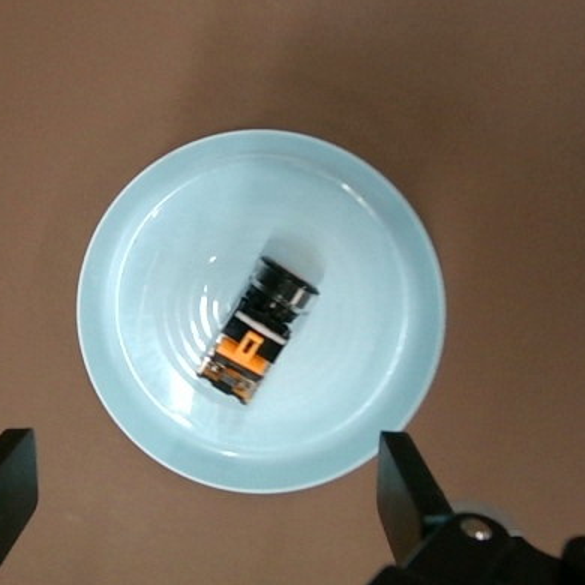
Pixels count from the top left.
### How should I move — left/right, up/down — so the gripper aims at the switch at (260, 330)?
Shift it 0.7 inches right and 0.5 inches up.

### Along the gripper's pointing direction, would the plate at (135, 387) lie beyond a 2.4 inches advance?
Yes.

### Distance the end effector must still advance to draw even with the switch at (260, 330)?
Around 4.3 inches to go.

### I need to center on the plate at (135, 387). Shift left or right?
My answer: left.

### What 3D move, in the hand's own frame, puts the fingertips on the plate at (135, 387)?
The gripper should go 1.9 inches left, 1.0 inches down and 5.5 inches forward.

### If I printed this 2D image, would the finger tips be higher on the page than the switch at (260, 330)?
No.

